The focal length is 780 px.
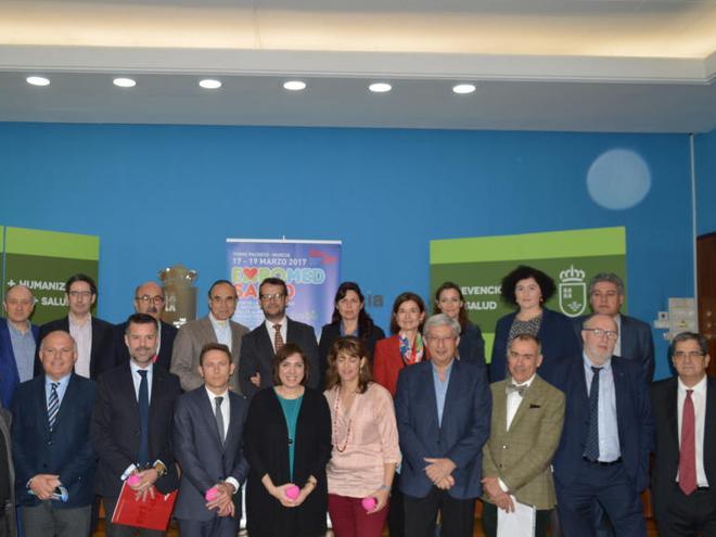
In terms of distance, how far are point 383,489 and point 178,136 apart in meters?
5.06

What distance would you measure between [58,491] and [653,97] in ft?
19.0

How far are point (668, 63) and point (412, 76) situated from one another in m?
2.10

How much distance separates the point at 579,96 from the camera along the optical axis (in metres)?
6.88

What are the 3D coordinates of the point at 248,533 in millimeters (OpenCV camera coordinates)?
(-545, 1323, 3865)

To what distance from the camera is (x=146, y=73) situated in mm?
6107

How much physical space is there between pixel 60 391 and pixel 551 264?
4.62 meters

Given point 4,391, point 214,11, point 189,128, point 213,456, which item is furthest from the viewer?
point 189,128

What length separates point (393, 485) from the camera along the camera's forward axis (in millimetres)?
4280

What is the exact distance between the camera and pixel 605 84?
6521 mm

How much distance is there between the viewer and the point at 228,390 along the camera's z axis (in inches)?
158

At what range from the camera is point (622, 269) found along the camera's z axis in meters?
6.63

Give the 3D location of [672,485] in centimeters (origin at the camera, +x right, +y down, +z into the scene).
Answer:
(158, 109, 402)

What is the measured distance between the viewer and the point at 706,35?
651 centimetres

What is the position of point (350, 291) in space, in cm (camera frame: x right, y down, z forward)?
(-5, 15, 498)

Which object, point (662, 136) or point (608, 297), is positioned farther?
point (662, 136)

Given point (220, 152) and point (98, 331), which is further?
point (220, 152)

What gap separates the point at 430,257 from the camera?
7904 millimetres

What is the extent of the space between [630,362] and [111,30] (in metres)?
4.66

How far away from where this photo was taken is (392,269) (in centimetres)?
803

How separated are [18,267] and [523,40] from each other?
4843 millimetres

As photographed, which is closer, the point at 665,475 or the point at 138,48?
the point at 665,475

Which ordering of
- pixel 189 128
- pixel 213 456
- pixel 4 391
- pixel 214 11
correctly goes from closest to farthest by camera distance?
pixel 213 456, pixel 4 391, pixel 214 11, pixel 189 128
